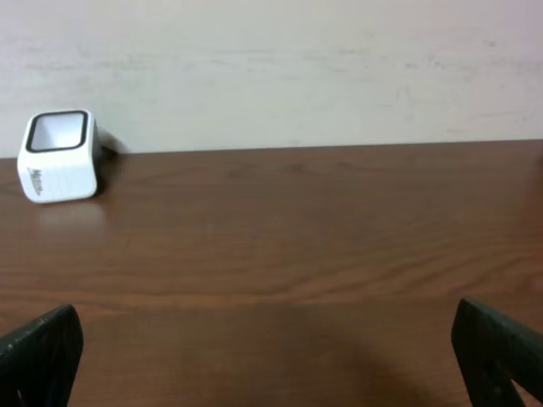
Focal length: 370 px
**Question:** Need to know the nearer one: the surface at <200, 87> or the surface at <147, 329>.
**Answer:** surface at <147, 329>

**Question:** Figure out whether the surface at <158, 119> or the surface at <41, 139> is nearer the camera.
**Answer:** surface at <41, 139>

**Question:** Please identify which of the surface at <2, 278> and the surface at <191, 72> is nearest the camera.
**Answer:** surface at <2, 278>

